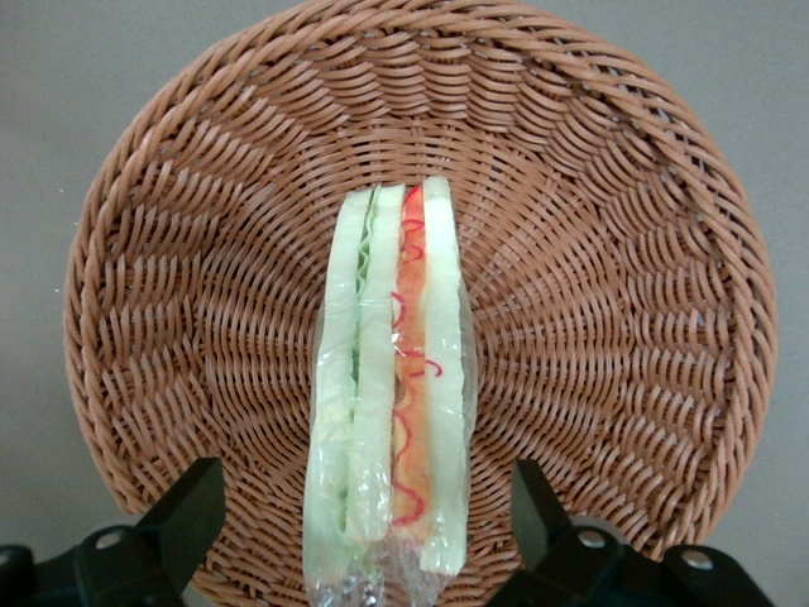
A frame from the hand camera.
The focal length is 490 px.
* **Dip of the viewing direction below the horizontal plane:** 78 degrees
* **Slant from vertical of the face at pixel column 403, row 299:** 44 degrees
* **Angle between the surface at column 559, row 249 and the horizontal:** 4 degrees
